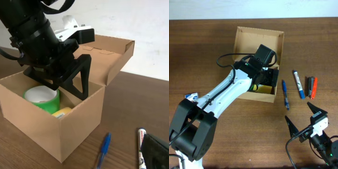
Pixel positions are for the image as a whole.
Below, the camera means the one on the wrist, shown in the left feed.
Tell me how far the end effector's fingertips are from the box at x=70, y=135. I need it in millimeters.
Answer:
173
